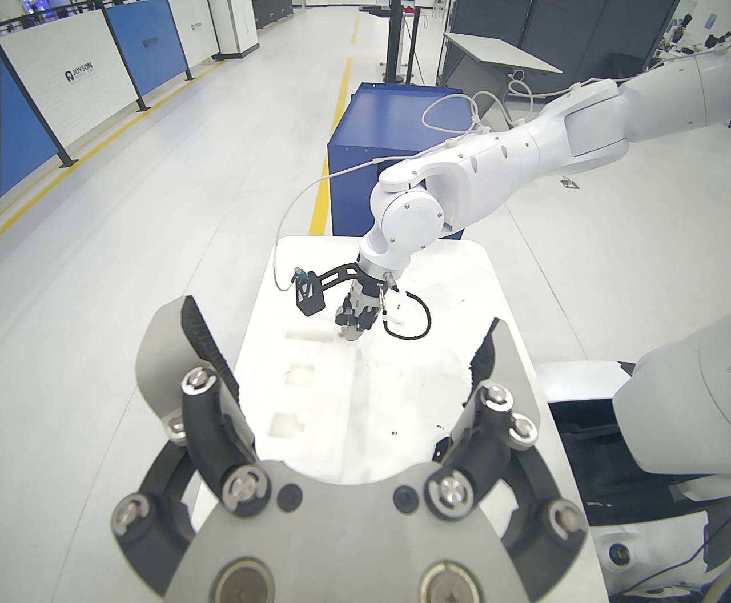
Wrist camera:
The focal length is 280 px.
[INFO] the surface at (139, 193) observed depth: 2045 mm
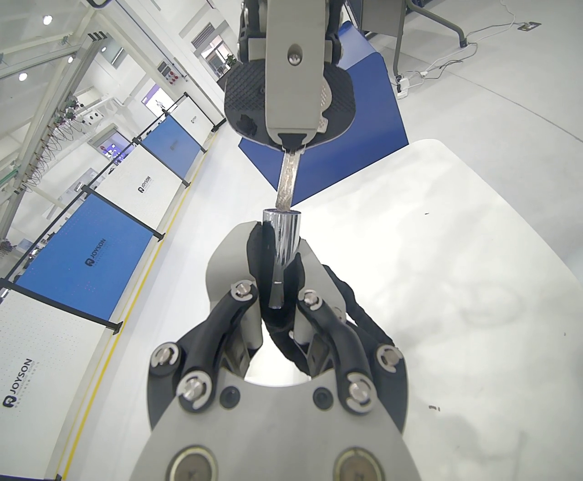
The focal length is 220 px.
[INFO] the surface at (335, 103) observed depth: 99 mm
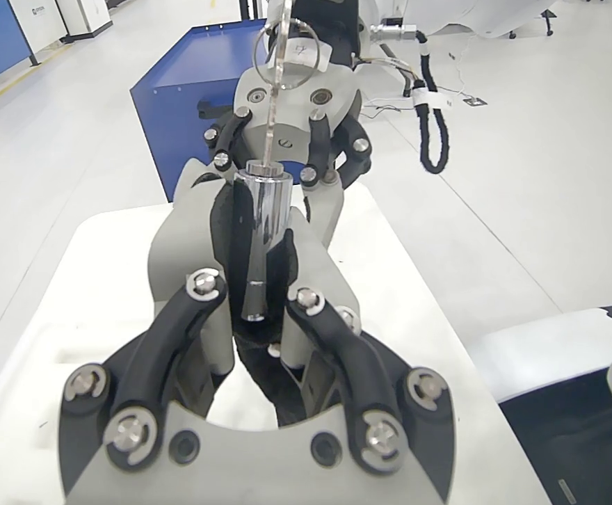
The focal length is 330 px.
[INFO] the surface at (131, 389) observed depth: 65 mm
